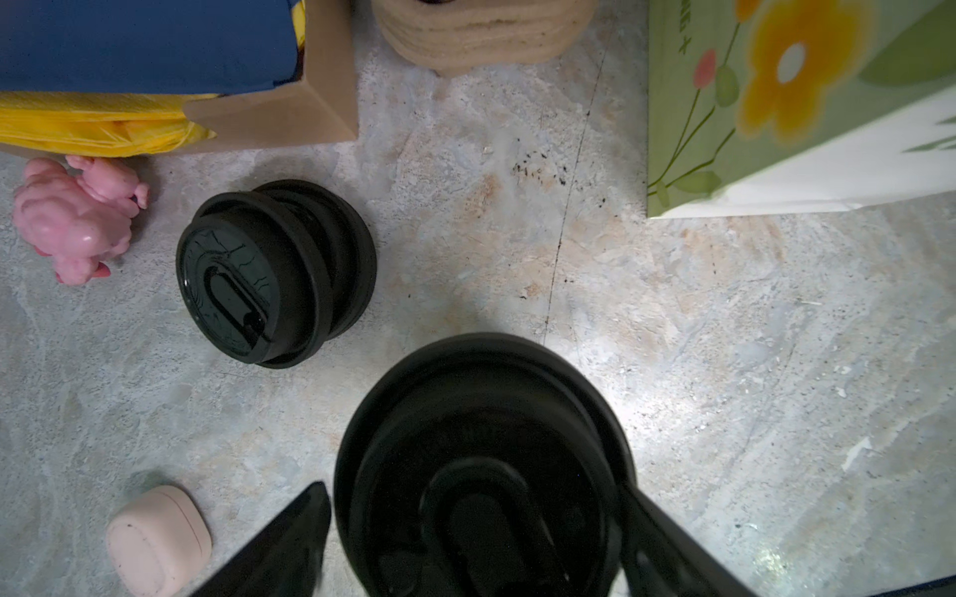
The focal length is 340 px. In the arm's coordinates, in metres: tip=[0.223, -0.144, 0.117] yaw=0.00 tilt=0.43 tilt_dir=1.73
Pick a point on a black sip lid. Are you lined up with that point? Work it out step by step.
Black sip lid: at (277, 268)
Spot straight below the gripper: (468, 501)
Gap right in the picture ≈ -0.091 m
Gap up in the picture ≈ 0.065 m
Picture right, in the arm's axes = (cos(yaw), sin(yaw)) = (cos(0.00), sin(0.00)) = (1.000, 0.000)
Picture up, in the arm's axes = (-sin(yaw), cos(yaw)) = (0.000, 1.000)
Move = gap right × picture right + gap up × picture up = -0.091 × (1.000, 0.000) + 0.065 × (0.000, 1.000) = (-0.091, 0.065) m
Target = tip + move = (0.223, -0.144) + (-0.091, 0.065) = (0.132, -0.079) m
Length of the move = √((-0.091)² + 0.065²) = 0.112 m
Lined up (within 0.02 m)? 0.112 ≥ 0.02, so no
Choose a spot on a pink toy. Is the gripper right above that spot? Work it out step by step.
Pink toy: at (81, 222)
Spot straight below the gripper: (468, 501)
Gap right in the picture ≈ -0.207 m
Gap up in the picture ≈ 0.090 m
Picture right, in the arm's axes = (cos(yaw), sin(yaw)) = (cos(0.00), sin(0.00)) = (1.000, 0.000)
Picture up, in the arm's axes = (-sin(yaw), cos(yaw)) = (0.000, 1.000)
Move = gap right × picture right + gap up × picture up = -0.207 × (1.000, 0.000) + 0.090 × (0.000, 1.000) = (-0.207, 0.090) m
Target = tip + move = (0.223, -0.144) + (-0.207, 0.090) = (0.016, -0.054) m
Length of the move = √((-0.207)² + 0.090²) = 0.226 m
Lined up (within 0.02 m)? 0.226 ≥ 0.02, so no
